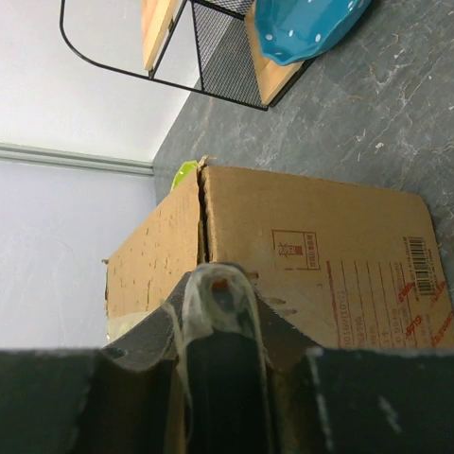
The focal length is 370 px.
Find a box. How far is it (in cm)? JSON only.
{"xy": [340, 255], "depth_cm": 21.6}
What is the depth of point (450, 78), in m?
0.267
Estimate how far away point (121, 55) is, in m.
0.656
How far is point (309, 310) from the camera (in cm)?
19.6
